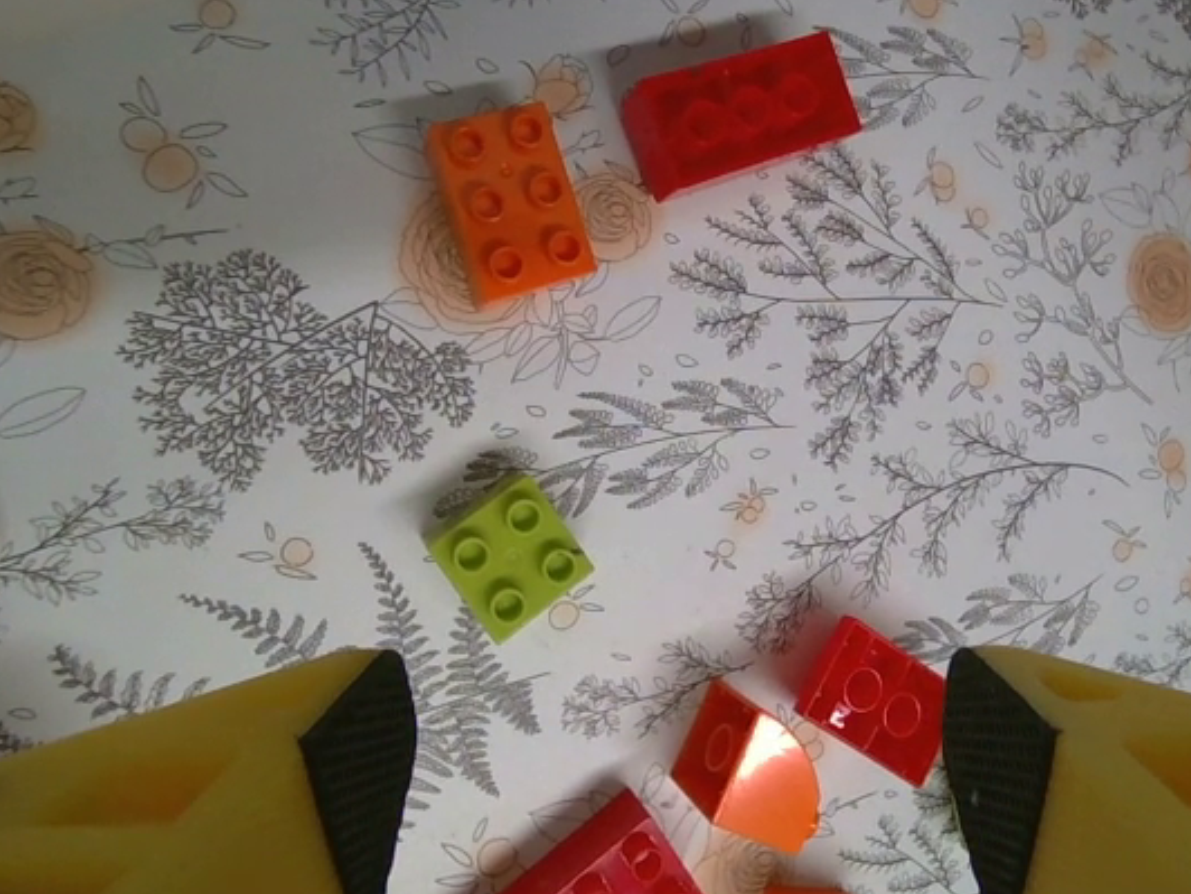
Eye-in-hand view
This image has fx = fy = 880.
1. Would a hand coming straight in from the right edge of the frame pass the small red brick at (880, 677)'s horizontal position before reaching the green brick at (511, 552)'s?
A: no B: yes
B: yes
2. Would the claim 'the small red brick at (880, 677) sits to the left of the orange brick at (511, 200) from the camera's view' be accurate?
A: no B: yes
A: no
